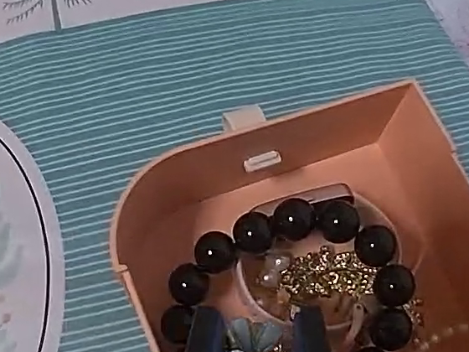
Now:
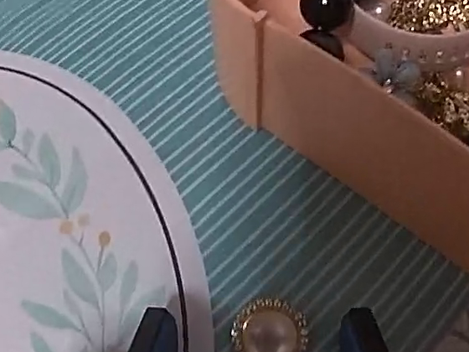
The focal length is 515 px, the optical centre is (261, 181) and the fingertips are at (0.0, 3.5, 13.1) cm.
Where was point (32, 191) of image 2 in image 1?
out of view
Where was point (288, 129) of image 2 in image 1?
[145, 322]
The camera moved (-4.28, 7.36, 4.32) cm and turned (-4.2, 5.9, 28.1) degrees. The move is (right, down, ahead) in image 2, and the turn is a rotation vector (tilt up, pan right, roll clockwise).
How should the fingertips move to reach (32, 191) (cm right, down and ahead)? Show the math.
In image 1: out of view, so can't triangulate
Depth by eye ≈ 14.5 cm
Right of the camera ≈ -6.9 cm
Down from the camera ≈ 0.3 cm
Offset = (right, down, depth) - fingertips = (-6.9, 0.3, 14.5) - (0.0, 3.5, 13.1) = (-6.9, -3.2, 1.4) cm
Between the fingers? no
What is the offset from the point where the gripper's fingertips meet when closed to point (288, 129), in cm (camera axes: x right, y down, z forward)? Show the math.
In image 1: (145, 322)
Lens distortion: small
Corrected for the turn = (145, 322) rotated by (4.2, -5.9, -28.1) degrees = (165, 337)
Disparity in y = 337 - 129 = 208 px
Pixels from centre = 337 - 181 = 156 px
Depth = (focal length · move down - pixels from centre · move ahead) / disparity = (515 · 7.36 - 156 · 4.32) / 208 = (3790.4 - 673.92) / 208 = 3116.48 / 208 = 15.0 cm
Right of the camera = (x - centre x) · depth / focal length = (288 - 261) · 15.0 / 515 = 0.8 cm
Down from the camera = (y - centre y) · depth / focal length = (129 - 181) · 15.0 / 515 = -1.5 cm
Offset = (right, down, depth) - fingertips = (0.8, -1.5, 15.0) - (0.0, 3.5, 13.1) = (0.8, -5.0, 1.9) cm
Between the fingers? no
